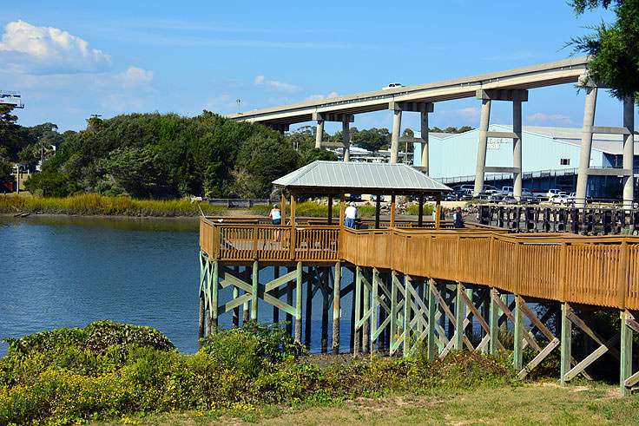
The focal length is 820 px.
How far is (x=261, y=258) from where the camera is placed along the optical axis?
25953 millimetres

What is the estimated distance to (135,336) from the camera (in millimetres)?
19156

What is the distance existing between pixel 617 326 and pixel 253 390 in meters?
9.75

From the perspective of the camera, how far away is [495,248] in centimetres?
1784

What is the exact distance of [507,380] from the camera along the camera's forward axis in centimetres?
1698

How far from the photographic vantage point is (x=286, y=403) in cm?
1598

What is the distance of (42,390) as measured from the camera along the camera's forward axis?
587 inches

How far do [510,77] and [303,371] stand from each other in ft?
214

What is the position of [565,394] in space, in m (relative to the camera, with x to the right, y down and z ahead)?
(4.59, 3.39, 15.35)

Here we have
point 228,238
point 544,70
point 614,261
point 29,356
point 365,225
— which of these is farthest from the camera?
point 544,70

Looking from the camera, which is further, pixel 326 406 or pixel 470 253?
pixel 470 253

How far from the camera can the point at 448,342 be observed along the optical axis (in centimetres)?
2075

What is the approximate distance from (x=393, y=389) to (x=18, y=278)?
33730 mm

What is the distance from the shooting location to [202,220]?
29203 millimetres

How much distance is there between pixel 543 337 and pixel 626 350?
8711 mm

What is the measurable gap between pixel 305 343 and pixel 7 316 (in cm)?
1267

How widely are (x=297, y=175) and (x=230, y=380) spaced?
11480 millimetres

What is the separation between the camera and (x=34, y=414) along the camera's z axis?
14.7m

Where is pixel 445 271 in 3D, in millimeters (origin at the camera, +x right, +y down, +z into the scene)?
(3035, 1398, 19766)

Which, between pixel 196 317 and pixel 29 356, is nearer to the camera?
pixel 29 356

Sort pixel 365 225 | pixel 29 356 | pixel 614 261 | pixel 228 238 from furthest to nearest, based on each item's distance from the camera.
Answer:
pixel 365 225 → pixel 228 238 → pixel 29 356 → pixel 614 261

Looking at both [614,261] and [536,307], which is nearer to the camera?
[614,261]

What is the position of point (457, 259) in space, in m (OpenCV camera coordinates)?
(3.24, 1.10, 19.25)
